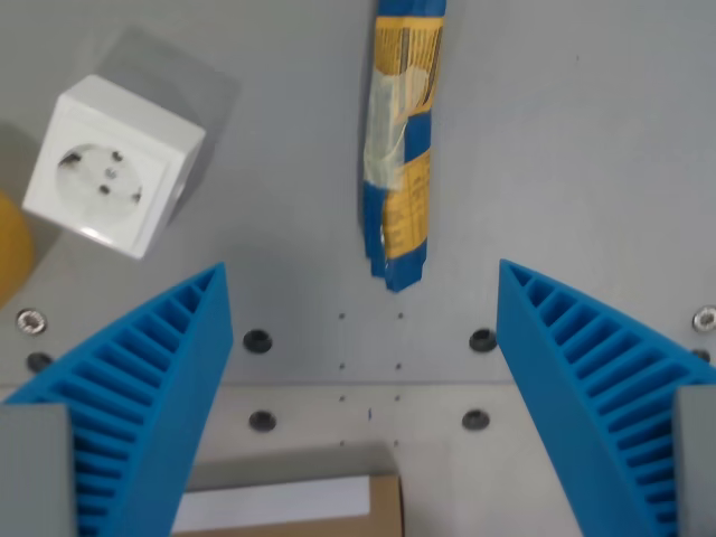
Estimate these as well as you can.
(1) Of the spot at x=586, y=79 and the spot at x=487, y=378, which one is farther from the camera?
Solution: spot at x=487, y=378
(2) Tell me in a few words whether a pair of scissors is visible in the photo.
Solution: No, no scissors visible.
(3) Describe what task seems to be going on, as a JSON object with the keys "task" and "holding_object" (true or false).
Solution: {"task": "picking up or sorting objects on a table", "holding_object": false}
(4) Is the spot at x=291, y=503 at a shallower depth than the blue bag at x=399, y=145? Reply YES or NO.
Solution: NO
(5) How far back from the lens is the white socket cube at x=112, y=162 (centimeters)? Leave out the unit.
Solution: 33.5
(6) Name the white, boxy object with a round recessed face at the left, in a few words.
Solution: A power socket
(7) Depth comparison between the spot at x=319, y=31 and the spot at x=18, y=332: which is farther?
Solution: spot at x=18, y=332
